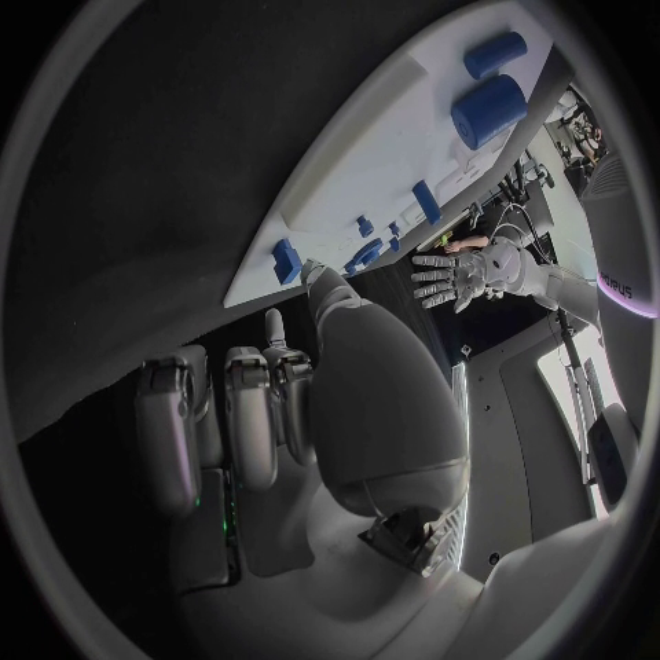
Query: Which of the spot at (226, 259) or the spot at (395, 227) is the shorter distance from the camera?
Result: the spot at (226, 259)
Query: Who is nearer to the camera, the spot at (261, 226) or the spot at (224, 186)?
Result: the spot at (224, 186)
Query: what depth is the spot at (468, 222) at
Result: 1.379 m
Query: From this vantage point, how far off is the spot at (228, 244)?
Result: 0.117 m
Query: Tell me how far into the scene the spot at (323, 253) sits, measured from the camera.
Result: 0.225 m
